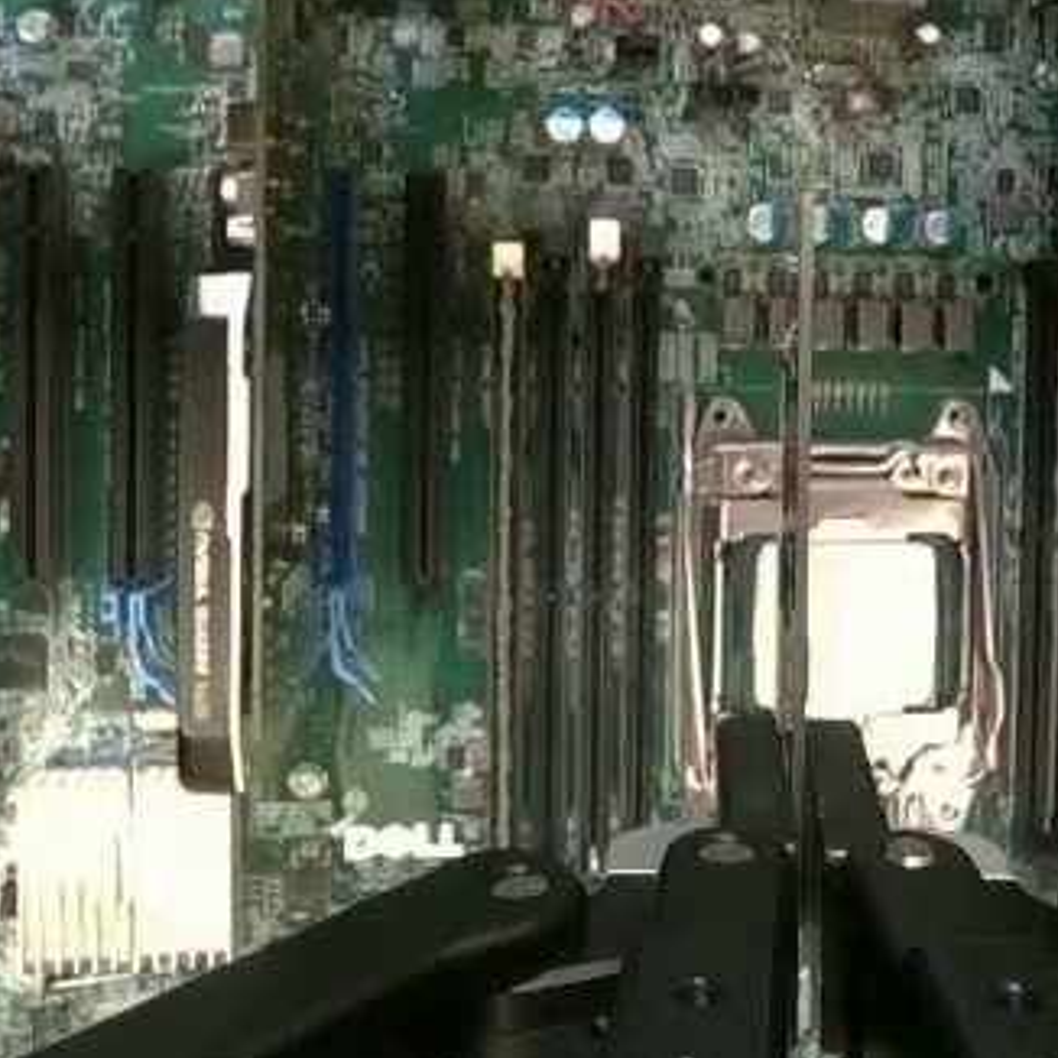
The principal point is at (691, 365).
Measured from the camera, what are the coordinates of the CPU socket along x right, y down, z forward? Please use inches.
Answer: (1.6, 2.4, 11.6)
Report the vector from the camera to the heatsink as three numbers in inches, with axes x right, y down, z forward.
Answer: (-4.9, 4.3, 10.7)
